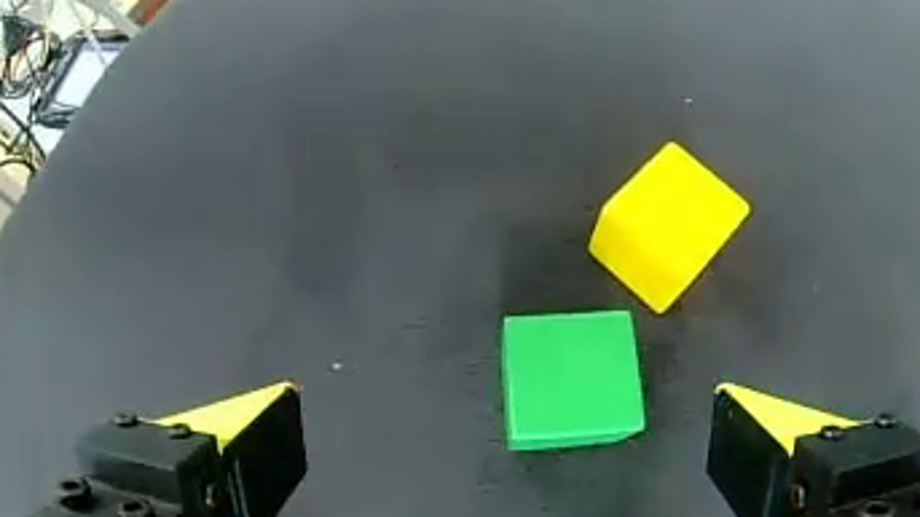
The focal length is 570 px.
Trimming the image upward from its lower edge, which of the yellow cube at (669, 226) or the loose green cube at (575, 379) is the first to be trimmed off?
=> The loose green cube.
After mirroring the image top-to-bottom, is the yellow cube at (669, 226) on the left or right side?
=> Right.
